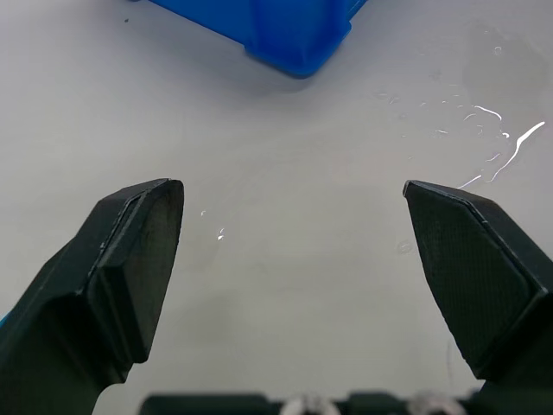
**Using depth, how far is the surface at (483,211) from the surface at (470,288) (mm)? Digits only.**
16

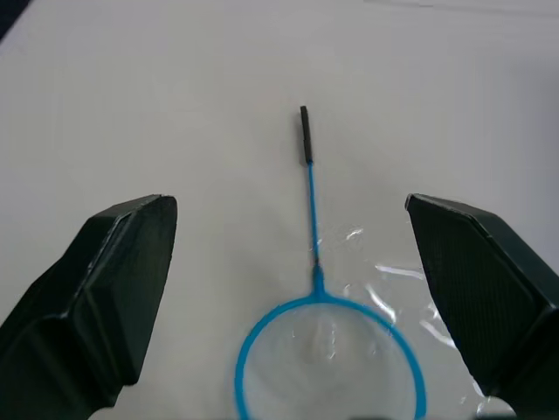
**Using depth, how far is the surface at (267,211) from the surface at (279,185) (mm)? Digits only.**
16

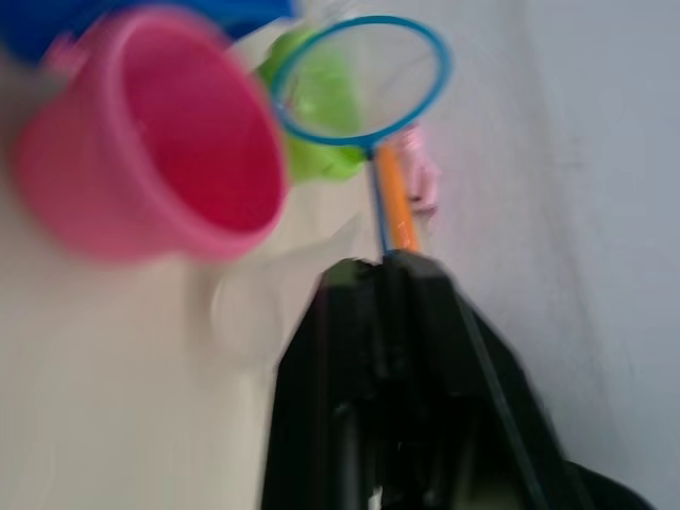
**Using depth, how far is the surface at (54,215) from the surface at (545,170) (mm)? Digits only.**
708

